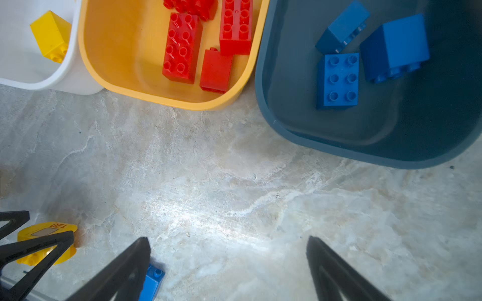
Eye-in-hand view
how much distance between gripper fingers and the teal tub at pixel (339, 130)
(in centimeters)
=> 16.7 cm
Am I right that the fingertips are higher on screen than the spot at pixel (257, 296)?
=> yes
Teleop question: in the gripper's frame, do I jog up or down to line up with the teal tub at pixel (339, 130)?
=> up
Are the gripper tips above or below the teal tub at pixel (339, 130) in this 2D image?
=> below
